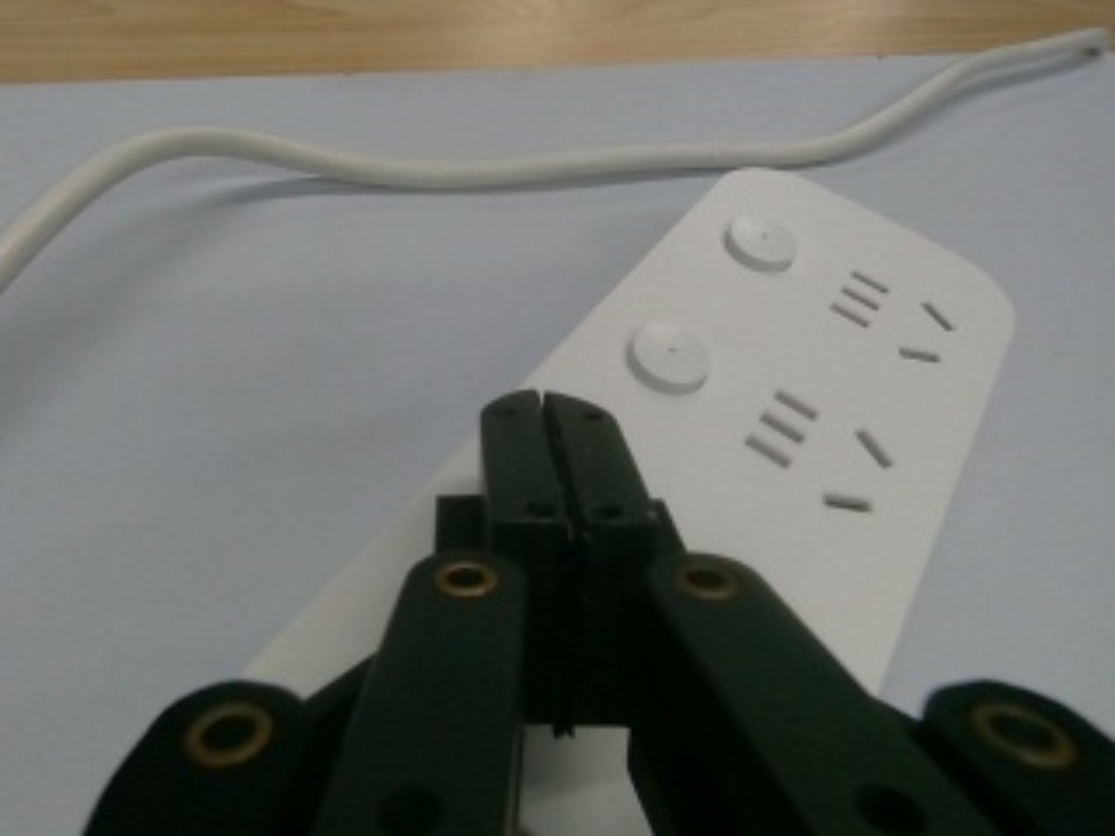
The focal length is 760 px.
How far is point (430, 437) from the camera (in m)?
0.155
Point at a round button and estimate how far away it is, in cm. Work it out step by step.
Pixel: (670, 357)
Endpoints: (628, 357), (705, 357)
Apparent size = 705 - 628 = 77 px
Actual size ≈ 1.4 cm
Depth = focal length * actual size / apparent size = 760 * 1.4 / 77 = 13.8 cm
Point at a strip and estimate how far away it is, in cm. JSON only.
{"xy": [803, 426], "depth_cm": 12.9}
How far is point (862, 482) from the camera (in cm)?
12.3
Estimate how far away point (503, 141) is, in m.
0.221
